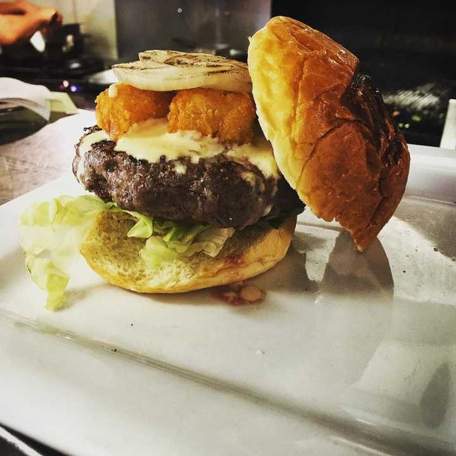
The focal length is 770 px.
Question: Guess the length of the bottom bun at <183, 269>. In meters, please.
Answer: 0.096

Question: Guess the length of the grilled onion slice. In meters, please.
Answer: 0.063

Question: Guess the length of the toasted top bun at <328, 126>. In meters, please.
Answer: 0.103

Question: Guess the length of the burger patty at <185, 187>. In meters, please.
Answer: 0.106

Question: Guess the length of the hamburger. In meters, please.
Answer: 0.178

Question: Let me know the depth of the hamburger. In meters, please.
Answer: 0.349

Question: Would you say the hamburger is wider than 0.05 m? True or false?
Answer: true

